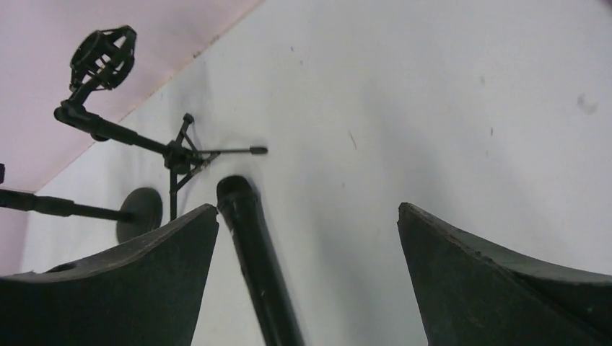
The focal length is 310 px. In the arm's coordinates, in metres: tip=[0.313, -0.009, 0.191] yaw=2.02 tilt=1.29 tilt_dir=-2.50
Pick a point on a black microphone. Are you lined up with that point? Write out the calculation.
Black microphone: at (241, 209)
Where the gripper would land if lowered vertically: (411, 247)
Error right in the picture ≈ -0.178 m
Error up in the picture ≈ 0.050 m
Picture right, in the arm's axes = (cos(yaw), sin(yaw)) = (cos(2.02), sin(2.02)) = (-0.434, 0.901)
Picture up, in the arm's axes = (-sin(yaw), cos(yaw)) = (-0.901, -0.434)
Move = error right × picture right + error up × picture up = -0.178 × (-0.434, 0.901) + 0.050 × (-0.901, -0.434) = (0.032, -0.182) m
Goal = tip + move = (0.313, -0.009) + (0.032, -0.182) = (0.345, -0.191) m
Length of the move = √(0.032² + (-0.182)²) = 0.185 m
Lined up (within 0.02 m)? 0.185 ≥ 0.02, so no
